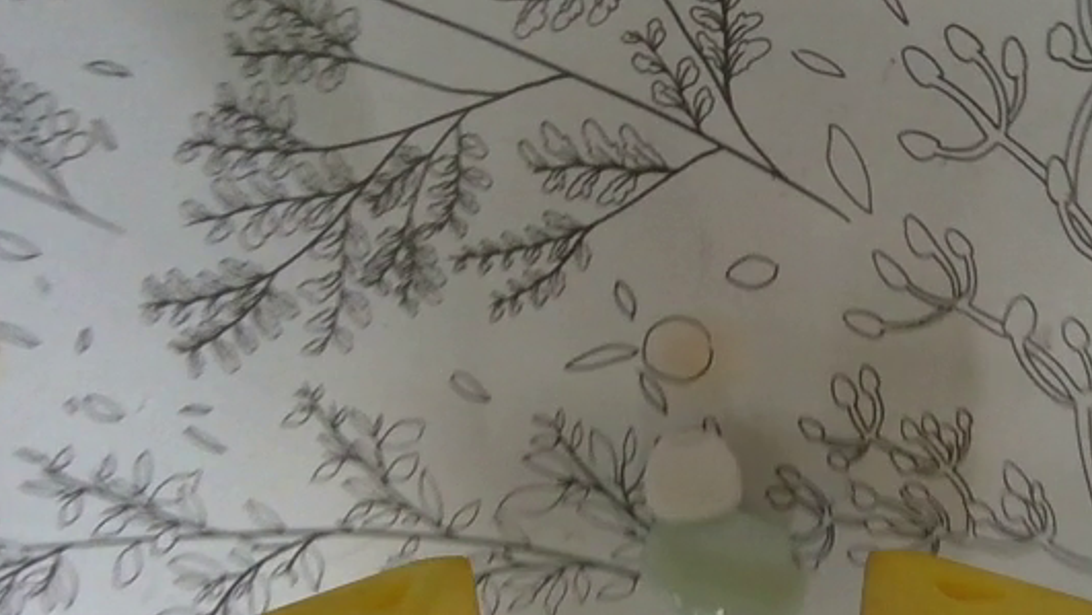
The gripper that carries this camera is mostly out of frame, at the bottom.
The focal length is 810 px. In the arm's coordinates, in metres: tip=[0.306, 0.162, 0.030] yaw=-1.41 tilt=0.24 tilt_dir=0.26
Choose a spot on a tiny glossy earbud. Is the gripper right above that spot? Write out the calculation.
Tiny glossy earbud: pixel (718, 548)
Spot straight below the gripper: (672, 576)
Gap right in the image ≈ 0.006 m
Gap up in the image ≈ 0.003 m
Image right, in the arm's axes = (cos(yaw), sin(yaw)) = (cos(-1.41), sin(-1.41)) = (0.160, -0.987)
Image up, in the arm's axes = (-sin(yaw), cos(yaw)) = (0.987, 0.160)
Move = gap right * image right + gap up * image up = 0.006 * (0.160, -0.987) + 0.003 * (0.987, 0.160) = (0.004, -0.005) m
Goal = tip + move = (0.306, 0.162) + (0.004, -0.005) = (0.310, 0.157) m
Distance to move = sqrt(0.004^2 + (-0.005)^2) = 0.006 m
Lined up (within 0.02 m)? 0.006 < 0.02, so yes
